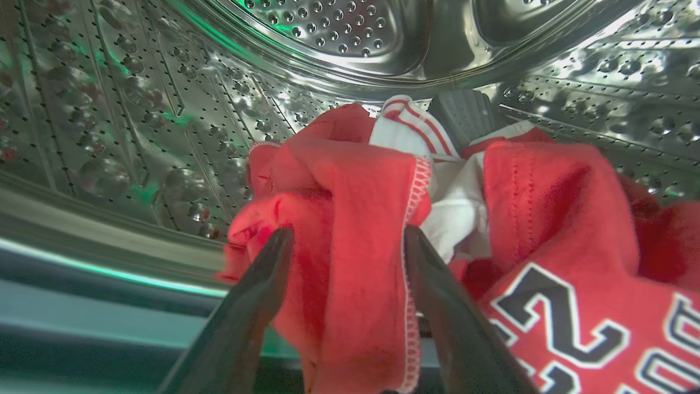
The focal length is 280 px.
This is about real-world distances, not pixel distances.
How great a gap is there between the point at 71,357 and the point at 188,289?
0.159 feet

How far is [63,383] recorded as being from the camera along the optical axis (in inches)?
3.66

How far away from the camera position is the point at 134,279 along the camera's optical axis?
0.126m

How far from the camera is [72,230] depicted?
12.5cm

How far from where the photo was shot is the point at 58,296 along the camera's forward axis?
0.351 ft

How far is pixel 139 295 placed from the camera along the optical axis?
12.4 cm

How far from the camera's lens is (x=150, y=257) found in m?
0.138

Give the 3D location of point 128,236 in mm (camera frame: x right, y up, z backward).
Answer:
(-115, -20, -139)

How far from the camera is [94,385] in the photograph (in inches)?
3.88

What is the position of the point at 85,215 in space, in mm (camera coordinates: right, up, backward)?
(-135, -9, -134)

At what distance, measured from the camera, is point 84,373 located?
0.099m

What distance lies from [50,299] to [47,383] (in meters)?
0.033

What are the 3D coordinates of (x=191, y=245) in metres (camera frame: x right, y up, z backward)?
(-0.086, -0.027, -0.147)

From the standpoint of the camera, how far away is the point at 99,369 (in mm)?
102
